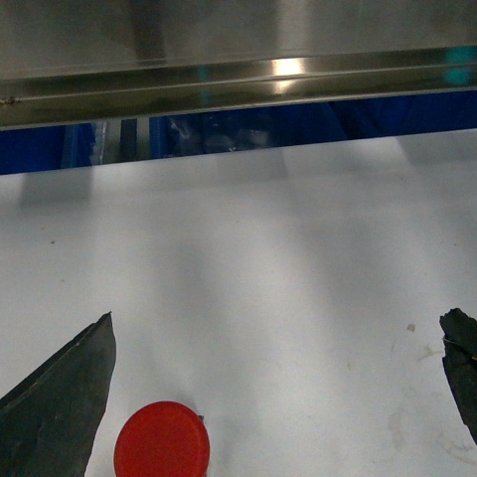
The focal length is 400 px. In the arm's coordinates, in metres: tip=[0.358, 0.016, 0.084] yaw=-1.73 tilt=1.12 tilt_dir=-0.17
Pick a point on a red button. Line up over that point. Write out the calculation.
Red button: at (162, 441)
Going straight down, the gripper lands at: (254, 434)
Error right in the picture ≈ -0.038 m
Error up in the picture ≈ -0.014 m
Picture right, in the arm's axes = (cos(yaw), sin(yaw)) = (cos(-1.73), sin(-1.73)) = (-0.159, -0.987)
Picture up, in the arm's axes = (-sin(yaw), cos(yaw)) = (0.987, -0.159)
Move = error right × picture right + error up × picture up = -0.038 × (-0.159, -0.987) + (-0.014) × (0.987, -0.159) = (-0.008, 0.040) m
Target = tip + move = (0.358, 0.016) + (-0.008, 0.040) = (0.350, 0.056) m
Length of the move = √((-0.008)² + 0.040²) = 0.041 m
Already lined up (within 0.02 m)? 0.041 ≥ 0.02, so no
